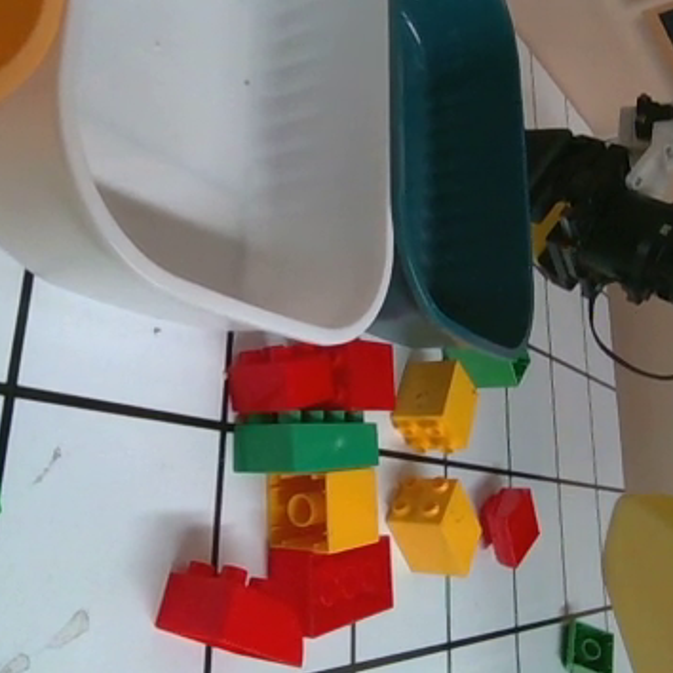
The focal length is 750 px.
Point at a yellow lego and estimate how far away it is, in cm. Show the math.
Pixel: (320, 512)
Edge pixels: (269, 515), (377, 508)
Apparent span = √((377 - 269)² + (515 - 508)²) = 108 px
Actual span ≈ 4.8 cm
Distance = focal length × actual span / apparent span = 750 × 4.8 / 108 = 33.3 cm
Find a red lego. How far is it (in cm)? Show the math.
Pixel: (210, 607)
Edge pixels: (166, 589), (301, 630)
Apparent span = √((301 - 166)² + (630 - 589)²) = 141 px
Actual span ≈ 5.2 cm
Distance = focal length × actual span / apparent span = 750 × 5.2 / 141 = 27.7 cm
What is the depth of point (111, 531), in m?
0.255
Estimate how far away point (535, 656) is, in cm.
51.1
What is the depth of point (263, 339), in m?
0.333
